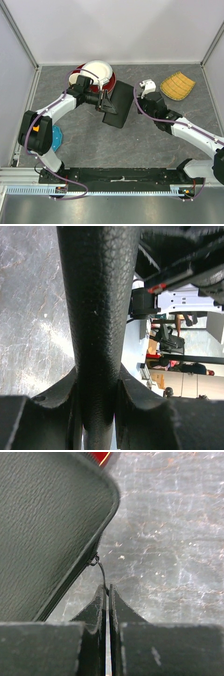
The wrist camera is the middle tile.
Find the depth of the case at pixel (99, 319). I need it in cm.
Maybe 6 centimetres.
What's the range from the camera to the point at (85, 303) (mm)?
Approximately 61 millimetres.
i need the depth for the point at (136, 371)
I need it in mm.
I'd estimate 907 millimetres.
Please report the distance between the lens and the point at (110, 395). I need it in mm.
Somewhere near 93 millimetres.
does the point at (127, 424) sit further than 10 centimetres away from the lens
No.
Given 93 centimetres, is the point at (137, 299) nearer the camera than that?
Yes.
